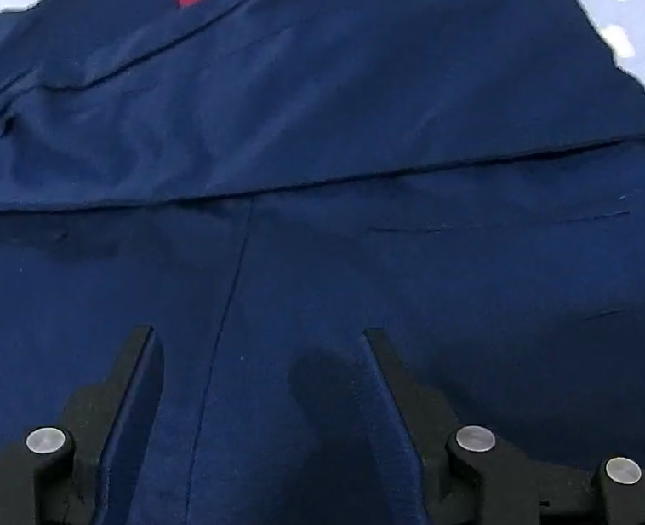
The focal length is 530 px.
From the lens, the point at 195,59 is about 0.283 meters away.
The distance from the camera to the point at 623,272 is 0.190 meters.
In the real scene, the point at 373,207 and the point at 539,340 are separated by 0.089 meters, point to point.
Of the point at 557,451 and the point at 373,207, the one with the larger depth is the point at 373,207.
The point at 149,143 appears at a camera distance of 0.256 meters.
